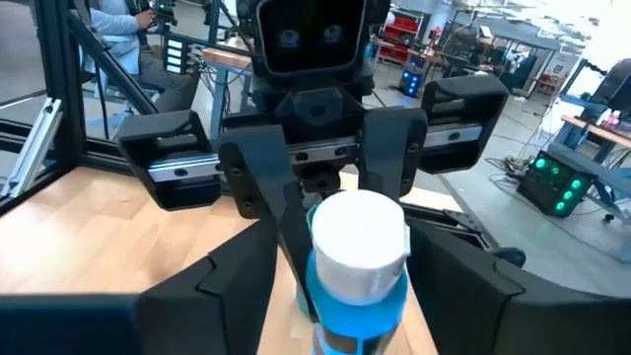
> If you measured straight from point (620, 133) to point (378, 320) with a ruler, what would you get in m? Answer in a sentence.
The segment joining point (620, 133) and point (378, 320) has a length of 3.861 metres.
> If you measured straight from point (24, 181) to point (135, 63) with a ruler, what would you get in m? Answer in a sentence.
The segment joining point (24, 181) and point (135, 63) has a length of 1.526 metres.
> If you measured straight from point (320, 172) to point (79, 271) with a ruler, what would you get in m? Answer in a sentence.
The segment joining point (320, 172) and point (79, 271) has a length of 0.335 metres.
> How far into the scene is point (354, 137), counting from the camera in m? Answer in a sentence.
The camera sees point (354, 137) at a depth of 0.165 metres.
